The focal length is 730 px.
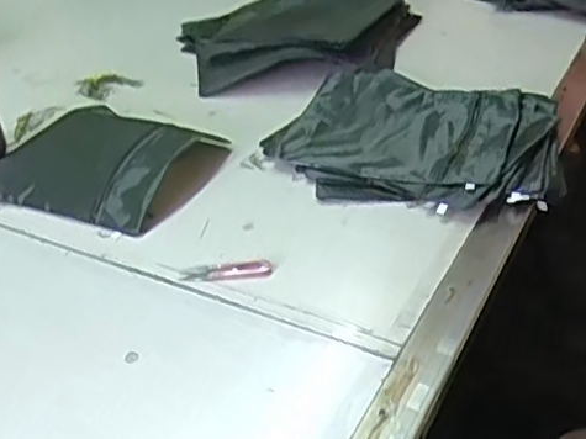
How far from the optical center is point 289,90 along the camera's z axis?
1.171 metres

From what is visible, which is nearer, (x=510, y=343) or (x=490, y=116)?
(x=490, y=116)

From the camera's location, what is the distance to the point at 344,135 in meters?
1.043

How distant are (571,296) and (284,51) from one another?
25.22 inches

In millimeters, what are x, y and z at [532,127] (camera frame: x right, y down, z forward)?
(345, -132, 1039)

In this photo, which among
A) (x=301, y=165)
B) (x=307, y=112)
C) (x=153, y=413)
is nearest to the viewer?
(x=153, y=413)

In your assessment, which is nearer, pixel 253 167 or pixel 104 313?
pixel 104 313

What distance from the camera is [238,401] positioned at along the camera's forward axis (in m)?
0.670

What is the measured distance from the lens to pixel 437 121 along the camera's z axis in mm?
1066

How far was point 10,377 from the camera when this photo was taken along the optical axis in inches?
28.30

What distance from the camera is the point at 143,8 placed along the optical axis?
176.8cm

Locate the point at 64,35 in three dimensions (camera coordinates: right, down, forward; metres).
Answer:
(-0.583, -0.471, 1.864)

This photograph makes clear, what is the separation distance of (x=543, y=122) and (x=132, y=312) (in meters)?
0.622

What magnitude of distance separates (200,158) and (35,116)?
0.321 meters

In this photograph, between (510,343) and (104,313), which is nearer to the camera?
(104,313)

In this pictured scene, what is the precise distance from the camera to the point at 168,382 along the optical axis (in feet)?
2.268

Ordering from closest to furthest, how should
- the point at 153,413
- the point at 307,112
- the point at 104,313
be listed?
the point at 153,413, the point at 104,313, the point at 307,112

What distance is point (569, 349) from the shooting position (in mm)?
1210

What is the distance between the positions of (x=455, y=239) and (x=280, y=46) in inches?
22.79

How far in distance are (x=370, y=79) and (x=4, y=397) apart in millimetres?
727

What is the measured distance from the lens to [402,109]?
3.596 ft

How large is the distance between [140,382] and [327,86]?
609 millimetres

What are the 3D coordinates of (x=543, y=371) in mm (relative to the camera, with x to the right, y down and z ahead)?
(425, 258, 1223)
